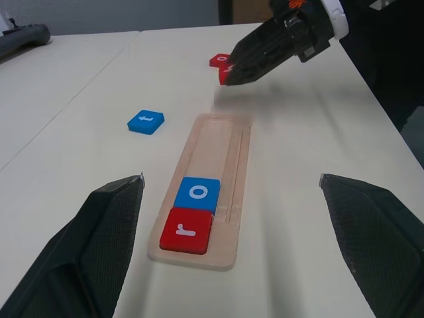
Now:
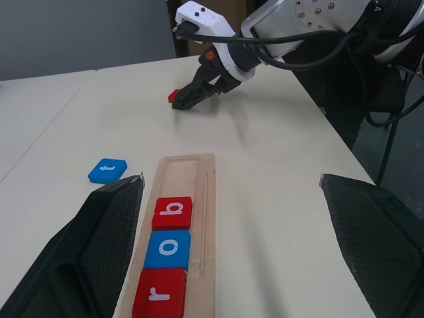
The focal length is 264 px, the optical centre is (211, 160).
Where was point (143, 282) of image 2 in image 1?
[172, 218]
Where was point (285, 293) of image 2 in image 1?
[307, 248]
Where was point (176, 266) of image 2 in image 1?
[204, 208]
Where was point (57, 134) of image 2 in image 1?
[101, 85]
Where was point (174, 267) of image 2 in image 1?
[202, 209]
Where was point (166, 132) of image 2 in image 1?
[205, 92]
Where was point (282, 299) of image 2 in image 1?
[304, 253]
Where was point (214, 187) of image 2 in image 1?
[247, 146]
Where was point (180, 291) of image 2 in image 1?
[206, 231]
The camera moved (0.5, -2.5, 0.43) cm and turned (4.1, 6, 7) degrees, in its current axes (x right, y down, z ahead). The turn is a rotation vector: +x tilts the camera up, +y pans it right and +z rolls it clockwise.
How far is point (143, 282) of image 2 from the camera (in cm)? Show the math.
Same point in image 1: (172, 218)
Lens distortion: small
Corrected for the turn = (172, 218) rotated by (-4.1, -6, -7) degrees = (151, 246)
Parallax in y = 246 - 282 = -36 px
Pixels from centre = 246 - 160 = 86 px
Depth = (focal length * move down - pixels from centre * move ahead) / parallax = (264 * (-2.5) - 86 * 0.43) / (-36) = (-660 - 36.98) / (-36) = -696.98 / (-36) = 19.4 cm
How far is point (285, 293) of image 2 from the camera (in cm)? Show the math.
Same point in image 1: (307, 248)
Lens distortion: small
Corrected for the turn = (307, 248) rotated by (-4.1, -6, -7) degrees = (290, 255)
Parallax in y = 255 - 293 = -38 px
Pixels from centre = 255 - 160 = 95 px
Depth = (focal length * move down - pixels from centre * move ahead) / parallax = (264 * (-2.5) - 95 * 0.43) / (-38) = (-660 - 40.85) / (-38) = -700.85 / (-38) = 18.4 cm
